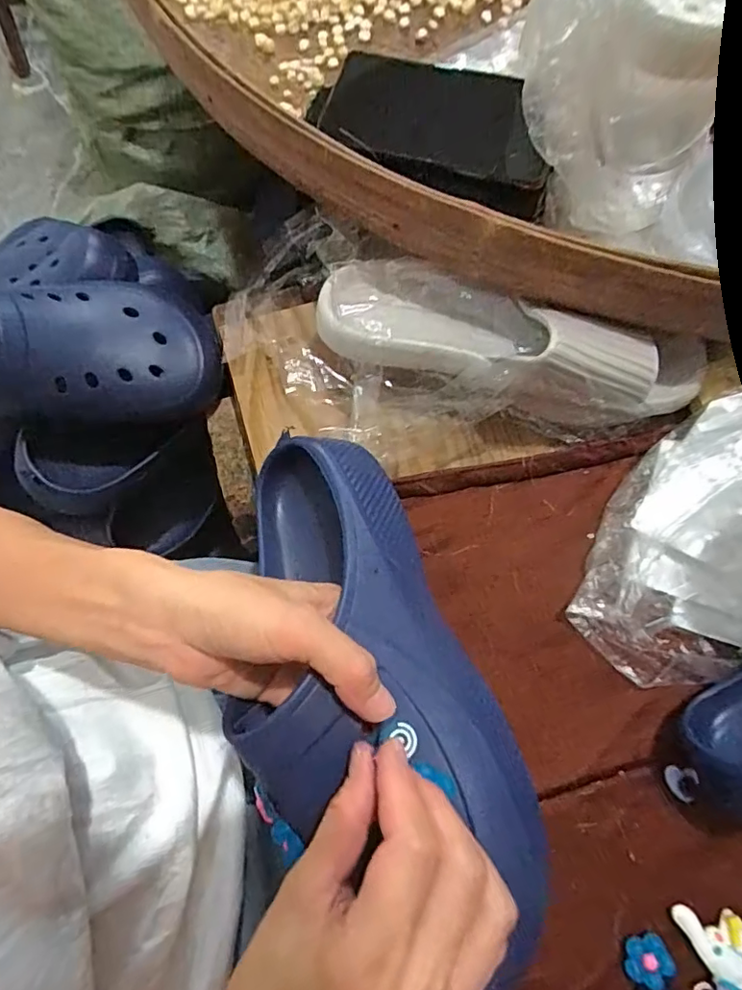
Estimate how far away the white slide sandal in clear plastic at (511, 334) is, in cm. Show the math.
Endpoints: (317, 296), (692, 400)
Real size ≈ 26.6 cm
Apparent size = √((692 − 317)² + (400 − 296)²) = 389 px
Focal length ≈ 550 px
Distance = focal length × real size / apparent size = 550 × 26.6 / 389 = 37.6 cm
